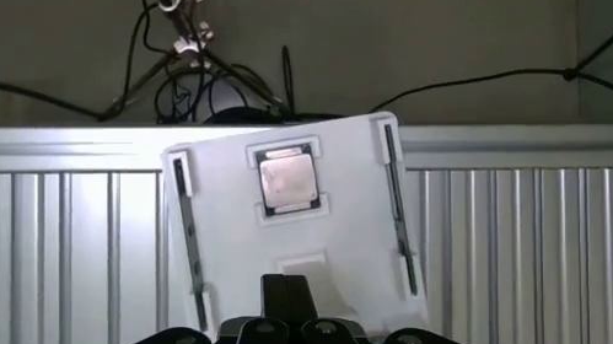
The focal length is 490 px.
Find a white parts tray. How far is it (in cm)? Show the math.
Pixel: (347, 242)
Opposite edges: (173, 255), (405, 220)
Apparent size = √((405 − 173)² + (255 − 220)²) = 235 px
Physical size ≈ 18.8 cm
Depth = focal length × physical size ÷ apparent size = 490 × 18.8 ÷ 235 = 39.2 cm
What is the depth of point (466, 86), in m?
1.29
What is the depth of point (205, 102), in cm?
122.7
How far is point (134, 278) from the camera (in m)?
0.40
